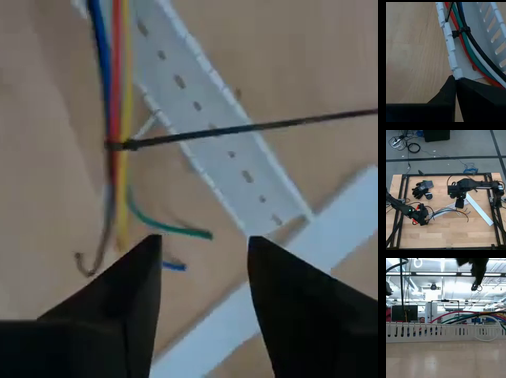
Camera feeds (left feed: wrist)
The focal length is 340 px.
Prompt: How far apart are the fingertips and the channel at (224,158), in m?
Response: 0.198m.

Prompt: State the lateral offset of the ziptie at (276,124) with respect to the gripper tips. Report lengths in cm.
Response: 7.3cm right.

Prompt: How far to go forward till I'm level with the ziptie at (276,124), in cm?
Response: 19.4cm.

